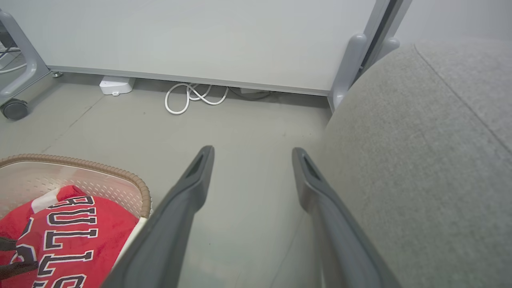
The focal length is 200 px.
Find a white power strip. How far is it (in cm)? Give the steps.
Position in the image: (116, 85)
Edge pixels: (99, 85), (132, 87)
Span in pixels = √((132 − 99)² + (87 − 85)²) = 33 px
Physical span ≈ 10.3 cm
Depth = focal length × physical span / span in pixels = 200 × 10.3 / 33 = 62.4 cm
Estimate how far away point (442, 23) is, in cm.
41.1
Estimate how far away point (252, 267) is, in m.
0.348
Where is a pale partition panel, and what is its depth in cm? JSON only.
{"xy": [200, 36], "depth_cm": 50.0}
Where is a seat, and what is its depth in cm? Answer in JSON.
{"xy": [420, 140], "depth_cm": 13.6}
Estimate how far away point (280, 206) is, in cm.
42.5
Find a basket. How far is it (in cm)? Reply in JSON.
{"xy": [132, 180], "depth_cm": 27.7}
